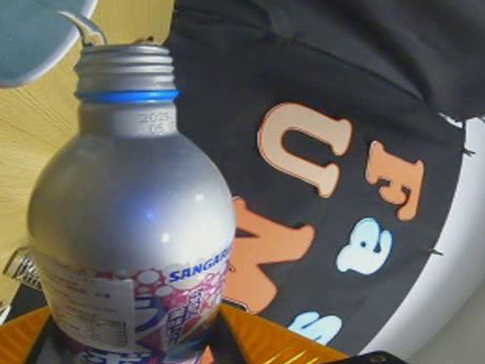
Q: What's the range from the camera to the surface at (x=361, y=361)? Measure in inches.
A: Estimated at 3.5 in.
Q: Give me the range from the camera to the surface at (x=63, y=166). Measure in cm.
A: It's about 8.6 cm away.
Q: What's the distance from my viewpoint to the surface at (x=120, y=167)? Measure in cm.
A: Looks like 8.5 cm.
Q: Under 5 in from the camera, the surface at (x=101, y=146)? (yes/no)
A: yes
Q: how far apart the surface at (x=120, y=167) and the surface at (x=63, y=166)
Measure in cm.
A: About 1.8 cm apart.
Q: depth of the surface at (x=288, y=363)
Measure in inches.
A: Looks like 3.8 in.
